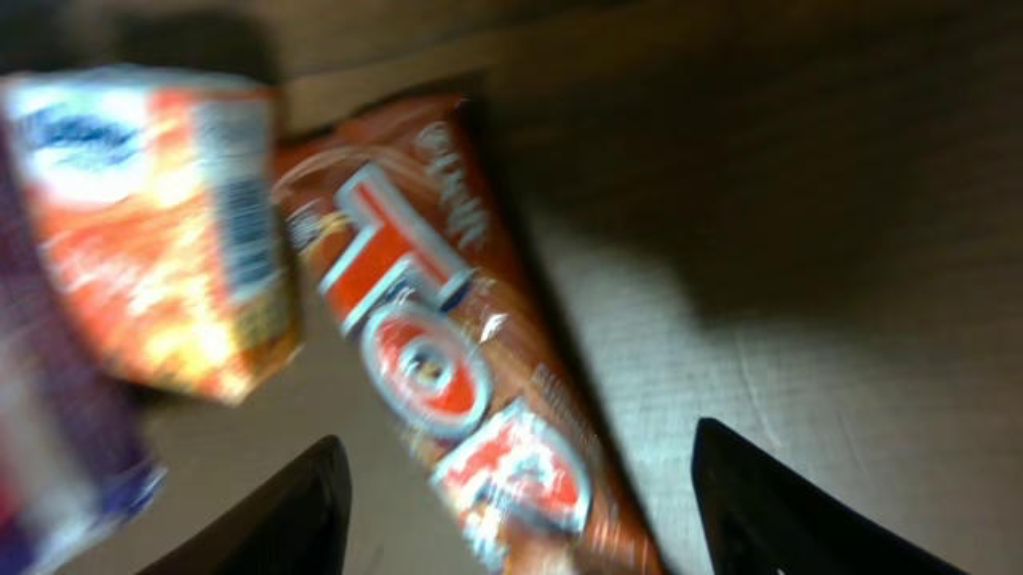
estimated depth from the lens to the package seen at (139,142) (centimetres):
11.0
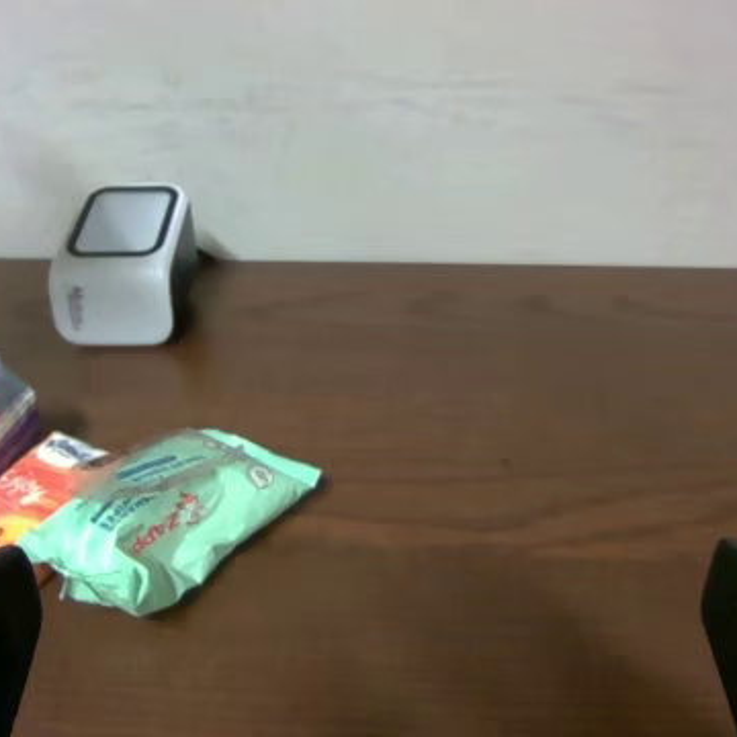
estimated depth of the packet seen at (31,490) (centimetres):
31.7
